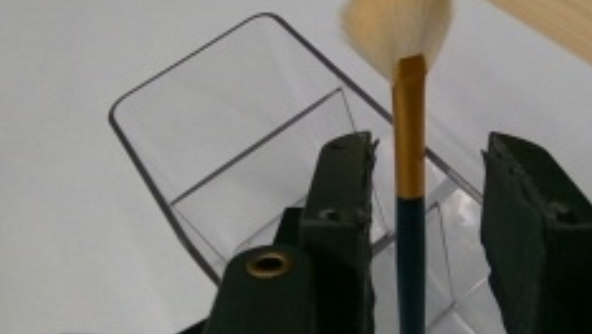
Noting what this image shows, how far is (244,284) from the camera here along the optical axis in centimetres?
6.8

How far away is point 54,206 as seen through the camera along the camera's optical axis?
30.6 centimetres

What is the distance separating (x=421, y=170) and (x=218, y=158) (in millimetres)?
106

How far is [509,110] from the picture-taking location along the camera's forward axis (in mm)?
255

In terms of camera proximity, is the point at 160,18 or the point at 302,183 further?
the point at 160,18

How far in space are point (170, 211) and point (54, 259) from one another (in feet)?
0.540

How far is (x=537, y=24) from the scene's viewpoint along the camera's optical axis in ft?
1.016

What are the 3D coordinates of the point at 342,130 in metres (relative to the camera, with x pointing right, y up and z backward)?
(0.015, 0.012, -0.171)

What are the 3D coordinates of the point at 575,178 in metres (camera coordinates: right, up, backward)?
(0.122, -0.005, -0.227)

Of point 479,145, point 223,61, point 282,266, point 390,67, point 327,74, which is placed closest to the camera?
point 282,266

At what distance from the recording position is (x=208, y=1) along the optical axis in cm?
37.2

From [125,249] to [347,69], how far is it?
14.5 cm

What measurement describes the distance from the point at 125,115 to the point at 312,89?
0.058m

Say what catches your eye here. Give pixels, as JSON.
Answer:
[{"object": "organiser", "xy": [218, 163]}]

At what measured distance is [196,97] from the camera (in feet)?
0.612

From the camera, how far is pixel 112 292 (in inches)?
10.43

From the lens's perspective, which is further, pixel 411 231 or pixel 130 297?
pixel 130 297

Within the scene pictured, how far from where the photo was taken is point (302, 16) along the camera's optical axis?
0.338 metres
